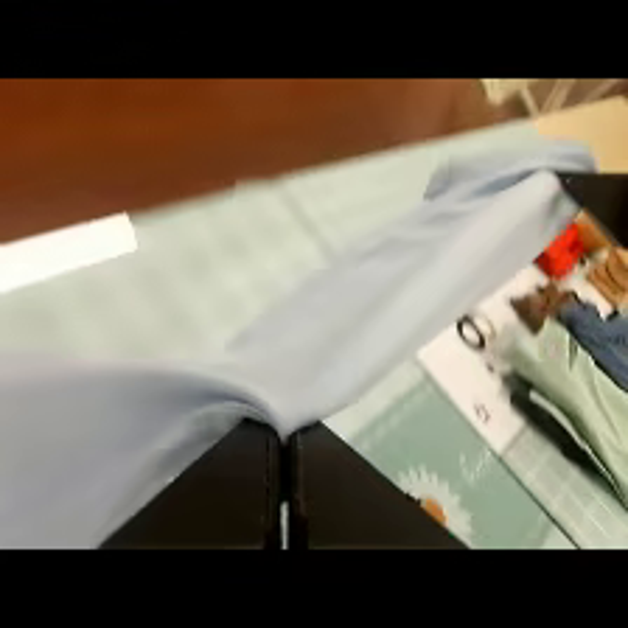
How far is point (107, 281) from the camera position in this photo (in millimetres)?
742

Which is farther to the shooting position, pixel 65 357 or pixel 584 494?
pixel 584 494

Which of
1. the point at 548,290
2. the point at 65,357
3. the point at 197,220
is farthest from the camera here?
the point at 548,290

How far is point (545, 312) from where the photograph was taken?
121.1cm

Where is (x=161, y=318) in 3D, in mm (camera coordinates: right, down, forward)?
(-148, -8, 758)

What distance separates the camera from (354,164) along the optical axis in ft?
3.836

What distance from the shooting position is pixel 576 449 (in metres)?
1.074

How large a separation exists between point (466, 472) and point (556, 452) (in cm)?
21.9

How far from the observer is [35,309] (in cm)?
67.6

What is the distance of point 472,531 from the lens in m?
0.848

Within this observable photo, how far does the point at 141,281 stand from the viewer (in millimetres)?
768

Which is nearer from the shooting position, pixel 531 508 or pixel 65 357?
pixel 65 357

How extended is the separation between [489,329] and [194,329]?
0.560 meters

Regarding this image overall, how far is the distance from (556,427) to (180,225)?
0.676m

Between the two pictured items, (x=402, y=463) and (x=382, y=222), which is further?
(x=382, y=222)

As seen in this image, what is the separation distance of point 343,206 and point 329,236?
9.0cm

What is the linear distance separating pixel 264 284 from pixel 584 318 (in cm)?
65.3

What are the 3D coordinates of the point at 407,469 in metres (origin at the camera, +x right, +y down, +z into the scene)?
(0.146, 0.183, 0.853)

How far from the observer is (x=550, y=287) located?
4.189 feet

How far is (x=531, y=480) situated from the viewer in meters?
0.972

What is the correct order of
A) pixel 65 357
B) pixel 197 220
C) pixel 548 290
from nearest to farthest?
pixel 65 357, pixel 197 220, pixel 548 290

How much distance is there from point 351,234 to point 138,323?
427mm

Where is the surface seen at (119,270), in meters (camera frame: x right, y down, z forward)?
(-0.195, -0.061, 0.757)
